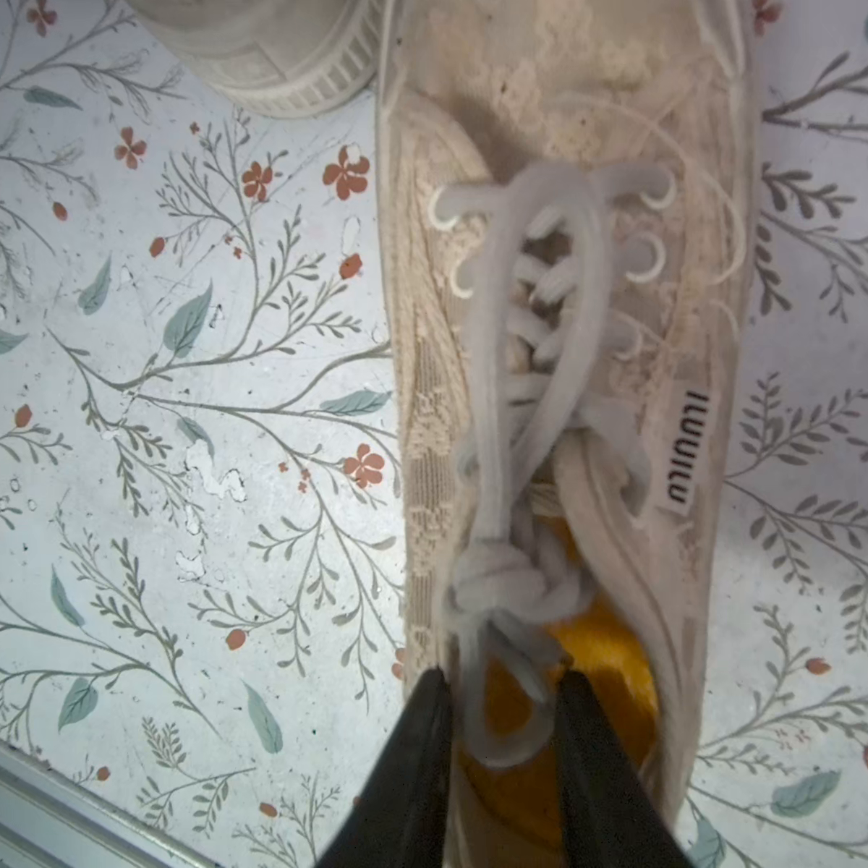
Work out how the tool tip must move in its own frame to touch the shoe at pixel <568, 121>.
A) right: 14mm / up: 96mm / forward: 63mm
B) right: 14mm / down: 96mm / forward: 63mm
A
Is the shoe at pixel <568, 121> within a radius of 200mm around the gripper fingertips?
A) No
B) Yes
B
